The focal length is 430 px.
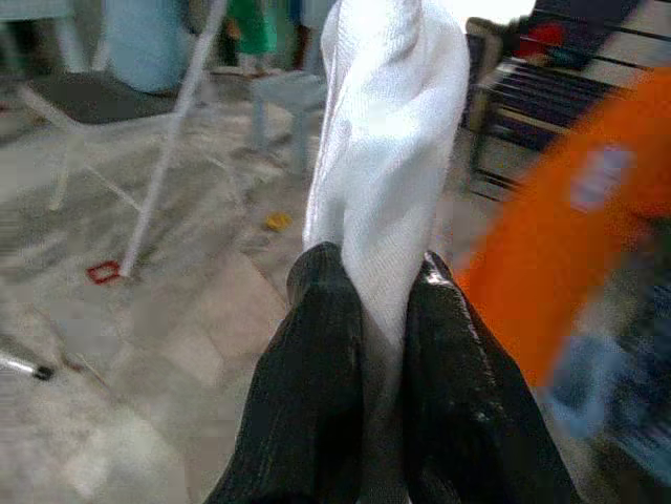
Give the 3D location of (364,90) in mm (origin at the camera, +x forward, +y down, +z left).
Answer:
(84, -31, -6)

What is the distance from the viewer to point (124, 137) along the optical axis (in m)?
0.978

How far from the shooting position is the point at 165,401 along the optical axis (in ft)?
2.881

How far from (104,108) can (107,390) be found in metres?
0.627

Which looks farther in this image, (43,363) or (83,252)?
(83,252)

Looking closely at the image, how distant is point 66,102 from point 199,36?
1.133ft

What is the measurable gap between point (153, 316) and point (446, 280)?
107.1cm

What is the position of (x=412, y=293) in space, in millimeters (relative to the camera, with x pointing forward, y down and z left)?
(70, 7, -13)

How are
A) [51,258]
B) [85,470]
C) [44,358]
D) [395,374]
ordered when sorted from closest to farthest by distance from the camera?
[395,374], [85,470], [44,358], [51,258]

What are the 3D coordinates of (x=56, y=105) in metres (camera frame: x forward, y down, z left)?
(0.974, -0.326, 0.637)

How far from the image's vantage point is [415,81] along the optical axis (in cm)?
8.5

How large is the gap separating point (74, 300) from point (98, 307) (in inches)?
2.52

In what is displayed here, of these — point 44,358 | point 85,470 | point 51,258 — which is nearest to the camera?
point 85,470

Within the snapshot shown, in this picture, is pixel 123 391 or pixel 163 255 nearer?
pixel 123 391

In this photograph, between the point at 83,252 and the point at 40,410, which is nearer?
the point at 40,410

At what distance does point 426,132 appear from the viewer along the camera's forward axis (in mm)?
76

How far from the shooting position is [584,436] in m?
0.905

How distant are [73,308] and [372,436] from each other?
3.808ft

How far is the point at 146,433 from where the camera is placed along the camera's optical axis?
32.81 inches

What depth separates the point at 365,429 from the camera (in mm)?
65

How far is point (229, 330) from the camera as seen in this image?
1.016 metres

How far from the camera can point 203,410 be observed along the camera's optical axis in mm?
872

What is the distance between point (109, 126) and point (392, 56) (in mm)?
1009
